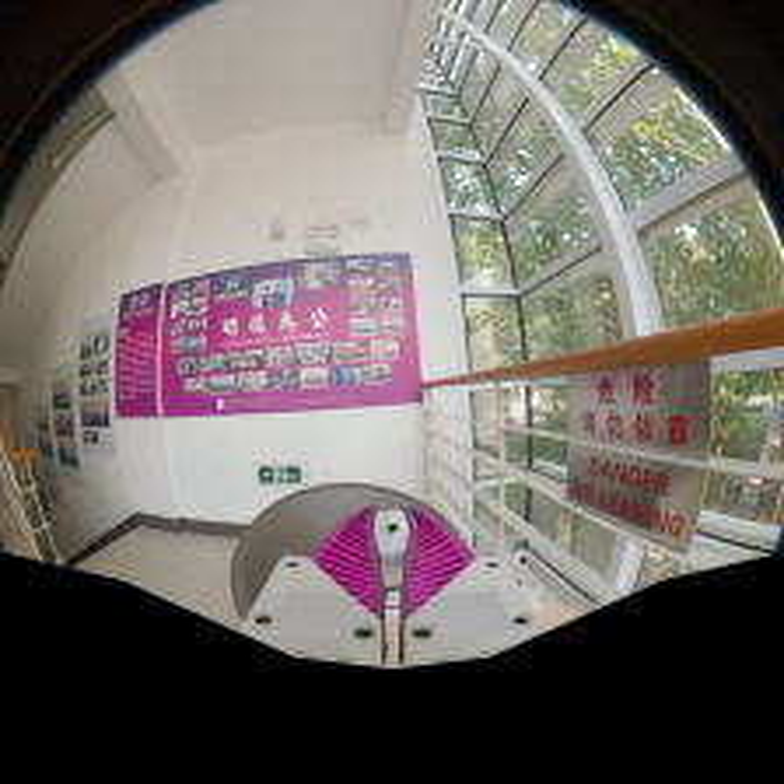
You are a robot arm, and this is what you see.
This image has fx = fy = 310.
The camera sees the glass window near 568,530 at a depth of 180.2 cm.
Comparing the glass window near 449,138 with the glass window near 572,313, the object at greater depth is the glass window near 449,138.
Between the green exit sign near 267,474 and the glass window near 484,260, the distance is 255.4 cm.
